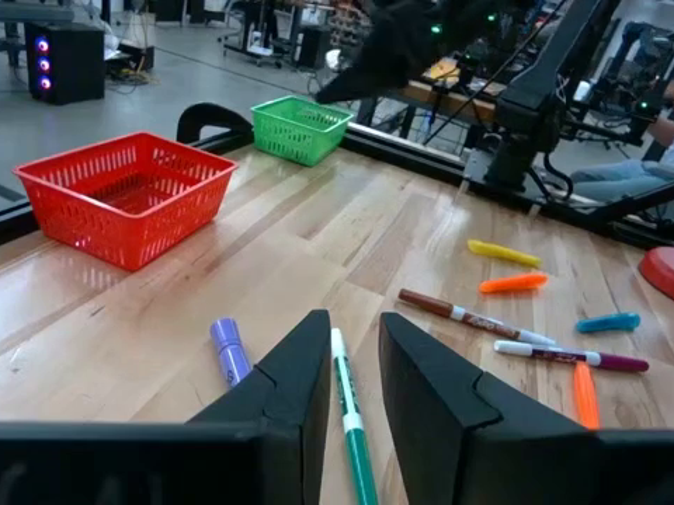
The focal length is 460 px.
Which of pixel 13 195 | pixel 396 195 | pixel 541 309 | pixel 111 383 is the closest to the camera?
pixel 111 383

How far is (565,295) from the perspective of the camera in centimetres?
49.6

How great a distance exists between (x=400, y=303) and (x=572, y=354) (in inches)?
5.70

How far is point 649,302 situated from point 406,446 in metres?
0.573

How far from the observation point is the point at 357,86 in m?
0.471

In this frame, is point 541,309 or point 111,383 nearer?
point 111,383

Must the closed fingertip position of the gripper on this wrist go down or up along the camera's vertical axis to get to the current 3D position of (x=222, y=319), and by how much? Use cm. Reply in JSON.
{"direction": "down", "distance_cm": 2.8}

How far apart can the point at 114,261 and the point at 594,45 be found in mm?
649

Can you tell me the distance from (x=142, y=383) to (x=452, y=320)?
0.832ft

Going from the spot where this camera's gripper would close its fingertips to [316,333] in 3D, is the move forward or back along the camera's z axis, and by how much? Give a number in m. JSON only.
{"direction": "back", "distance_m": 0.019}

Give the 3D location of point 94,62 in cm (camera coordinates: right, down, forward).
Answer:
(-185.6, -145.6, 340.7)

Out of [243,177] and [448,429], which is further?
[243,177]

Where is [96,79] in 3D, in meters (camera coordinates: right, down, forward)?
(-1.877, -1.350, 3.466)

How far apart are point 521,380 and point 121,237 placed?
1.035ft

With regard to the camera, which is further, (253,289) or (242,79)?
(242,79)

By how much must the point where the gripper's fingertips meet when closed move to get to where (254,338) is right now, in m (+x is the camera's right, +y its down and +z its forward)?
(-0.064, 0.040, 0.206)

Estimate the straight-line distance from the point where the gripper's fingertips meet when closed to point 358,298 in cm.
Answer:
28.3

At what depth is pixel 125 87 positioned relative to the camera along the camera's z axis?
3973 mm

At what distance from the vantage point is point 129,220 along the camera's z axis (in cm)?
31.3

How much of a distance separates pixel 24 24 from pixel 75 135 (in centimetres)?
107.4

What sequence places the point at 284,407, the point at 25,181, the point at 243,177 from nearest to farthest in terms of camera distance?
the point at 284,407, the point at 25,181, the point at 243,177

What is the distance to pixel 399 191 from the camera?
0.659 m

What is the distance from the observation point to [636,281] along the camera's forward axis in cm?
58.4

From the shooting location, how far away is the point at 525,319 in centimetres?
42.9

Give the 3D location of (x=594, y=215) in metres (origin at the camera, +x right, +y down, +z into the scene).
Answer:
(0.394, -0.057, 0.707)

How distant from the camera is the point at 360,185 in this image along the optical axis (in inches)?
25.12

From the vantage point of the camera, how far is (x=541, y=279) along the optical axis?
0.483 meters
